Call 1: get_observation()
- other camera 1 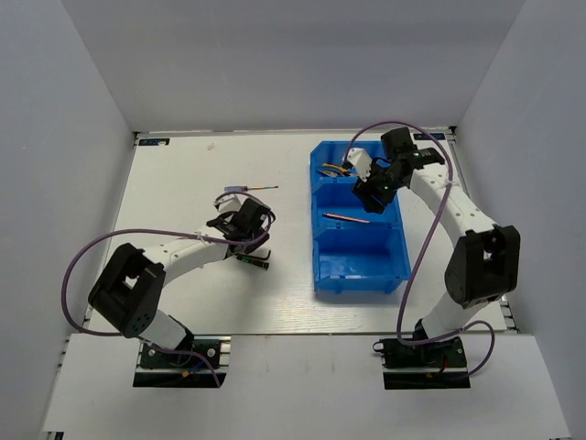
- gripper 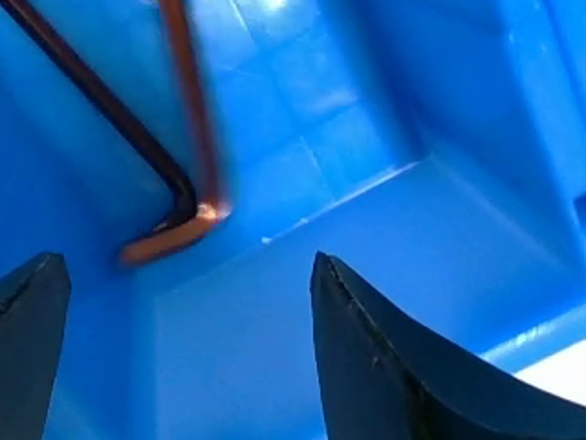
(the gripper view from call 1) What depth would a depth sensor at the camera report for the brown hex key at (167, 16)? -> Close to 246 millimetres.
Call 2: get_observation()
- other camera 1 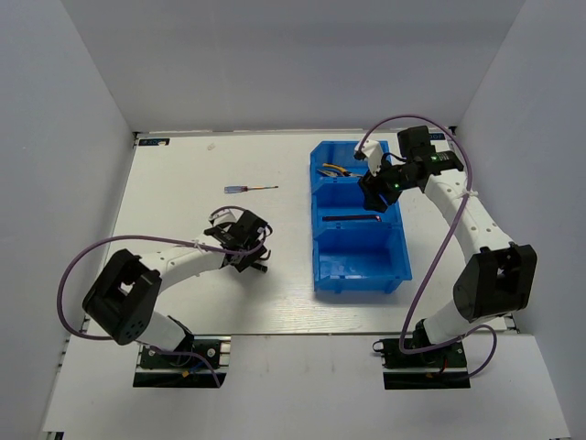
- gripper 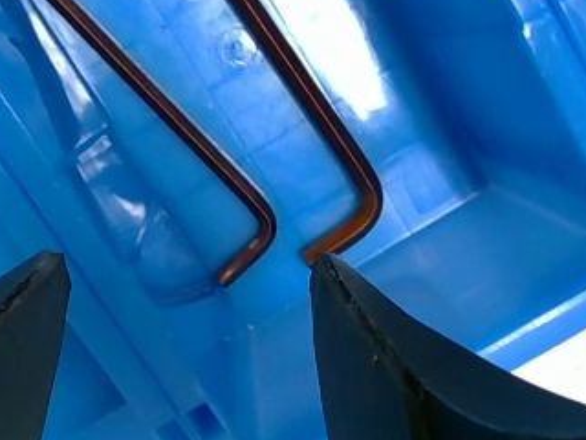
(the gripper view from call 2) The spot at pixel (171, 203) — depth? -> 312 millimetres, roughly.
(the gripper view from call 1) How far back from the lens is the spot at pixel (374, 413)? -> 95 millimetres from the camera.
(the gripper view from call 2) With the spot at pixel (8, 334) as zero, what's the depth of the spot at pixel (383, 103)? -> The gap is 206 millimetres.
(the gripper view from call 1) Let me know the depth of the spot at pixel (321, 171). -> Roughly 283 millimetres.
